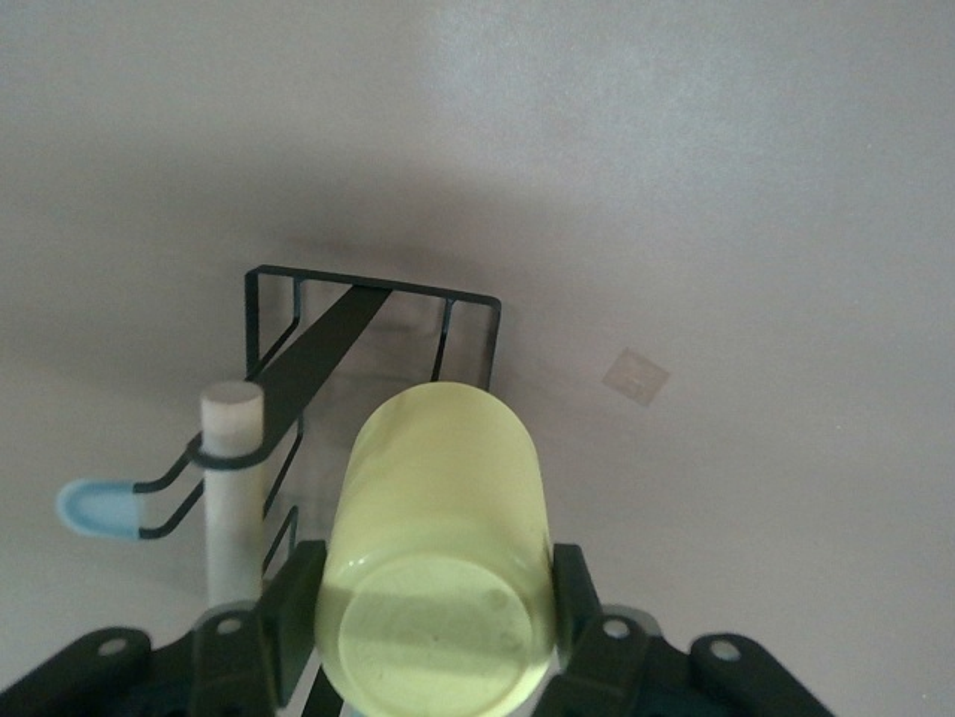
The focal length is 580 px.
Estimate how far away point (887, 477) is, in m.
0.32
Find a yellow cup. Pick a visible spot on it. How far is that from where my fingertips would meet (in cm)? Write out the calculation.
Where the fingertips would meet: at (443, 571), depth ≈ 16.4 cm
Yellow cup: at (436, 611), depth ≈ 13.2 cm
Forward = object depth - fingertip depth = 13.2 - 16.4 = -3.2 cm
Right of the fingertips ≈ 0.1 cm
Down from the fingertips ≈ -0.2 cm
Total distance = √(forward² + right² + down²) = √((-3.2)² + 0.1² + (-0.2)²) = 3.2 cm
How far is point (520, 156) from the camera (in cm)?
27.5
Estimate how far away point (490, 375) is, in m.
0.31
